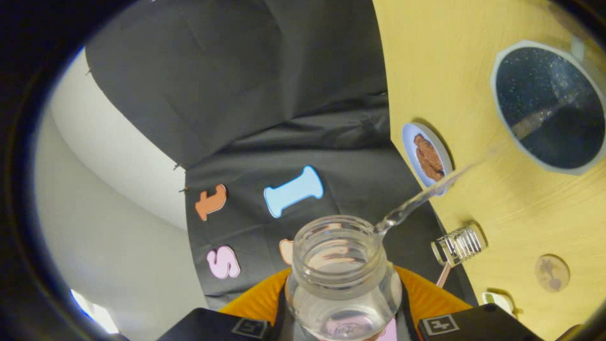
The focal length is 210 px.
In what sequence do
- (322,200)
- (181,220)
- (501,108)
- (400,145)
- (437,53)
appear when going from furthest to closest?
1. (181,220)
2. (322,200)
3. (400,145)
4. (437,53)
5. (501,108)

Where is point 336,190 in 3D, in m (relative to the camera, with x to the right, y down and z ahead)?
(0.137, 0.091, 0.841)

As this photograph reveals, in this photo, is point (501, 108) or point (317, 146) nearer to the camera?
point (501, 108)

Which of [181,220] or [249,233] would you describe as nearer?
[249,233]

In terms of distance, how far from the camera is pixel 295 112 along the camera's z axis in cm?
107.2

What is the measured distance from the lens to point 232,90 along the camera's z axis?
0.934 meters

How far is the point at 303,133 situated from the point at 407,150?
0.605m

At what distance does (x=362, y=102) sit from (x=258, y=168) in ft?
2.190

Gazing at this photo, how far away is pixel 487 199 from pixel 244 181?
1.105 meters

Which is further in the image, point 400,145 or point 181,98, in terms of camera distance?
point 181,98

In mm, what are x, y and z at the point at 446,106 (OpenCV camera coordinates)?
(258, -146, 310)

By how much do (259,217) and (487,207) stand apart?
91.3 centimetres

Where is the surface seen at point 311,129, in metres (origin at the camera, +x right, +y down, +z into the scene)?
(0.040, -0.236, 1.047)

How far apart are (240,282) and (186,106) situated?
1080 mm

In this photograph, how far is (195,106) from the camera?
39.70 inches

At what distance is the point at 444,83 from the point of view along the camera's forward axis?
284 millimetres

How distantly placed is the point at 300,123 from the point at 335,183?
1.441ft

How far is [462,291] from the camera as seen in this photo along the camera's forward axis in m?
0.445

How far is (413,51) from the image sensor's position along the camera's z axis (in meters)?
0.329

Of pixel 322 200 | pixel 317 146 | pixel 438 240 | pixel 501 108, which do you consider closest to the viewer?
pixel 501 108

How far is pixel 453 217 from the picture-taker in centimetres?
41.0

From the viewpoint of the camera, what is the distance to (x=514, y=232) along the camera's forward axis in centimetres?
18.9

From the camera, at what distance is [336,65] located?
0.822m
